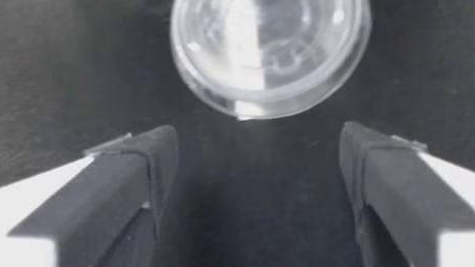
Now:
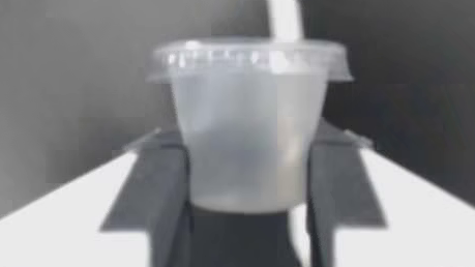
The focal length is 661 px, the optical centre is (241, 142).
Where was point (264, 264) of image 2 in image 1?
[197, 136]
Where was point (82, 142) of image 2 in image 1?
out of view
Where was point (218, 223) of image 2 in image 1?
[136, 92]
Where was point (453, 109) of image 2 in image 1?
out of view
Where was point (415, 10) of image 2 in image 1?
out of view
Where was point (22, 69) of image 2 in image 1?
out of view
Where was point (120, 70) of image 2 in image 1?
out of view
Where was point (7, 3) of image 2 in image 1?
out of view
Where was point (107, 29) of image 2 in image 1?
out of view
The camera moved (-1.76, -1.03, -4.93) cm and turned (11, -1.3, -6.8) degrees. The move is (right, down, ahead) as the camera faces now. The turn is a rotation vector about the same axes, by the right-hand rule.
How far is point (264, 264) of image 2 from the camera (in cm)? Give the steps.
In image 1: (197, 136)
Lens distortion: small
Without the rotation = (197, 136) rotated by (-11, 1.3, 6.8) degrees = (205, 259)
Shift in x = 205 − 264 = -59 px
Pixels from centre = 205 − 241 = -36 px
Depth = (focal length × move right − pixels from centre × move ahead) / shift = (661 × (-1.76) − (-36) × (-4.93)) / (-59) = (-1163.36 − 177.48) / (-59) = -1340.84 / (-59) = 22.7 cm
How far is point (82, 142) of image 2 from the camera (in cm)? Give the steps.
In image 1: out of view, so can't triangulate
Estimated depth ≈ 26.2 cm
